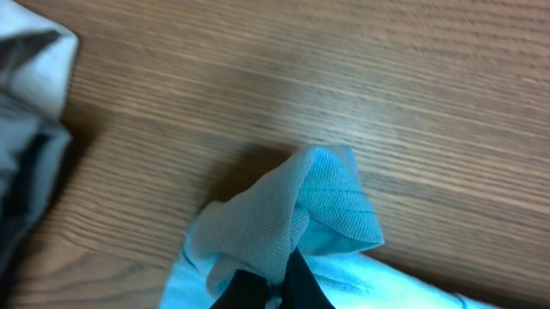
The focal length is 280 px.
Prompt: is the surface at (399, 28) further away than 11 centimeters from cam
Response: Yes

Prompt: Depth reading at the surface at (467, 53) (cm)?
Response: 17.1

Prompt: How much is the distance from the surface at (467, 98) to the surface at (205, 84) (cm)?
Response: 16.2

